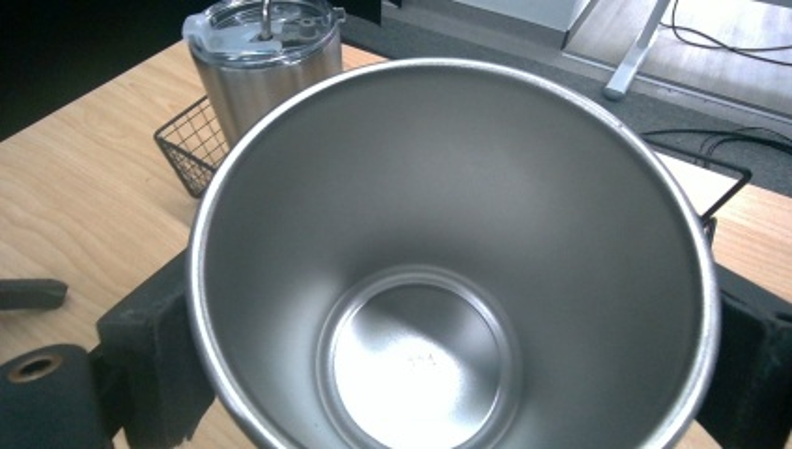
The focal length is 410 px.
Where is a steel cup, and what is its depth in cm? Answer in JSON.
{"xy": [449, 262], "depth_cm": 11.0}
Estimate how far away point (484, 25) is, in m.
1.765
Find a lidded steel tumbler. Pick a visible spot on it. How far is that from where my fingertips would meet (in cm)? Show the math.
Where the fingertips would meet: pixel (427, 247), depth ≈ 11.2 cm
Lidded steel tumbler: pixel (262, 64), depth ≈ 21.8 cm
Ahead = object depth - fingertip depth = 21.8 - 11.2 = 10.6 cm
Right of the fingertips ≈ -8.0 cm
Down from the fingertips ≈ -9.2 cm
Distance = sqrt(ahead^2 + right^2 + down^2) = sqrt(10.6^2 + (-8.0)^2 + (-9.2)^2) = 16.2 cm
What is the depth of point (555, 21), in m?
1.630
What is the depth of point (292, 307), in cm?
9.1
